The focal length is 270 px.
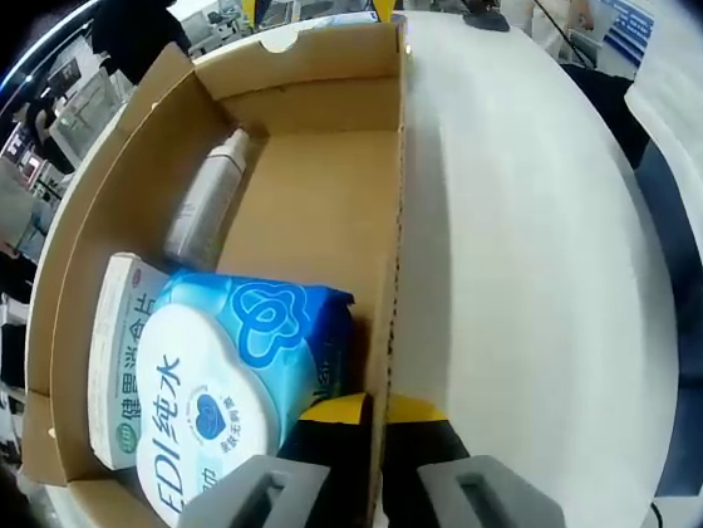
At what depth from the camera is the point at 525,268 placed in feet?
0.42

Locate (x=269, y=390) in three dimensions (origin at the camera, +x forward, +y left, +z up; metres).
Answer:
(0.076, 0.027, -0.041)

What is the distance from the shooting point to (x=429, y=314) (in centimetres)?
12.9

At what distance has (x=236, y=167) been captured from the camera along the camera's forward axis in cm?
17.6

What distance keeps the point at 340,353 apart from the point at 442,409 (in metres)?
0.06

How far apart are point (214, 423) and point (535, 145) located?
26.9 centimetres

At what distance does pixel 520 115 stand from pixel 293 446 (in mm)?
287

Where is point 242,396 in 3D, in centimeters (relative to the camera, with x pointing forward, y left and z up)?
(7.0, 3.5, -4.1)

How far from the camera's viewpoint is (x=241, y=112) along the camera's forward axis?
17.4cm

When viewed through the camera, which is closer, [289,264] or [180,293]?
[180,293]

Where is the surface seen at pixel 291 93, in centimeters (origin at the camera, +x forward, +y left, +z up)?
(15.8, 4.5, 12.3)

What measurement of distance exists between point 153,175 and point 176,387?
0.440ft

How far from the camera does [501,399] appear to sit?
0.346ft

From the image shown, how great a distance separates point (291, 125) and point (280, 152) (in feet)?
0.08

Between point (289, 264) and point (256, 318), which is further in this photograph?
point (289, 264)

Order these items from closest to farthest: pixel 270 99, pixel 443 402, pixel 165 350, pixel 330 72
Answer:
pixel 165 350 → pixel 443 402 → pixel 330 72 → pixel 270 99

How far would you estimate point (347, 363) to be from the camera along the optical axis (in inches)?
4.55

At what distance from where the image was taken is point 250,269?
157 millimetres

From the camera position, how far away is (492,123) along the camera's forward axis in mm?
178

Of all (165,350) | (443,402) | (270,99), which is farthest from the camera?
(270,99)

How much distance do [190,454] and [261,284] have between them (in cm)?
7.4

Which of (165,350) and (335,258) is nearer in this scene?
(165,350)

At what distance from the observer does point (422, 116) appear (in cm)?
18.9
